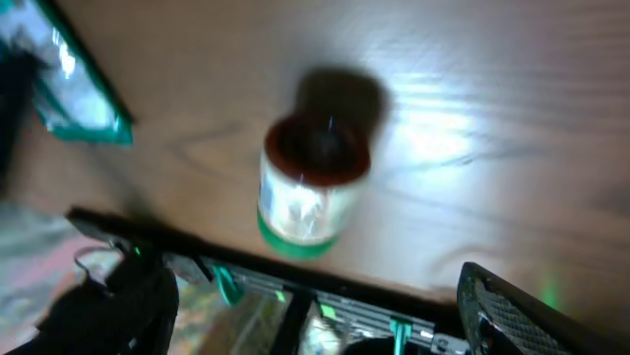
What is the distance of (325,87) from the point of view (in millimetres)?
199

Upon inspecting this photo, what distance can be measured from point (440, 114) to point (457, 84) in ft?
0.067

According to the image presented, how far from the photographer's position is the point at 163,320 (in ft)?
0.288

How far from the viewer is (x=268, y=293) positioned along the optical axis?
420 mm

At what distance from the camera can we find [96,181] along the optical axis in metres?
0.441

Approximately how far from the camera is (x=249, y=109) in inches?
9.34

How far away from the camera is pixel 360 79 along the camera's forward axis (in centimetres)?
18.6

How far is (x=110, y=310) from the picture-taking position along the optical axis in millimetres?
67

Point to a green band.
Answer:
[293, 247]

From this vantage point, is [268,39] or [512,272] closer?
[268,39]

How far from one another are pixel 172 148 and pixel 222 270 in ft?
0.613

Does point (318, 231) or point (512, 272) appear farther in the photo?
point (512, 272)

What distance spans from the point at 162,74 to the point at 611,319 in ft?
1.287

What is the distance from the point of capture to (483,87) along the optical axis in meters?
0.163

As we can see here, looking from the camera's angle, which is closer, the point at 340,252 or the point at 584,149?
the point at 584,149

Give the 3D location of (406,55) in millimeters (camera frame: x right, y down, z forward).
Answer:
(49, -63, 167)

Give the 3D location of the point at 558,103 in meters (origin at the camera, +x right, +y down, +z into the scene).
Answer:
(0.121, -0.036, 0.155)

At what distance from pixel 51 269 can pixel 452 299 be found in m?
1.034
